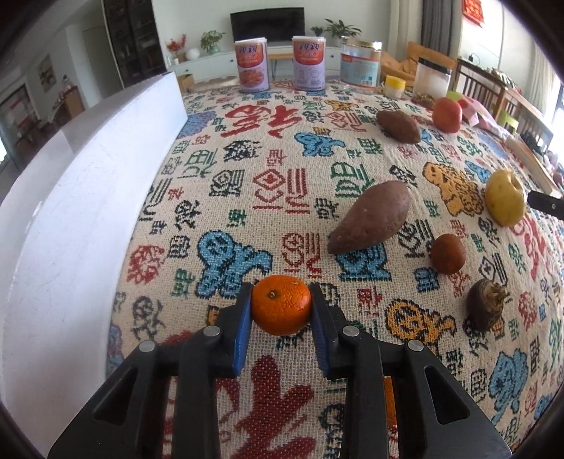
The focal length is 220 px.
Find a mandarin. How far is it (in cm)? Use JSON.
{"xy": [281, 300], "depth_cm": 9.7}
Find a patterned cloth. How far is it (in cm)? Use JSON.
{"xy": [249, 193], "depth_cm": 20.0}
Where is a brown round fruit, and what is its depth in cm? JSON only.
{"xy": [447, 254], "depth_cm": 12.5}
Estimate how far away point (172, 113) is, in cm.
26.5
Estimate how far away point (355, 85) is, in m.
0.357
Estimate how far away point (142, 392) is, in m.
0.042
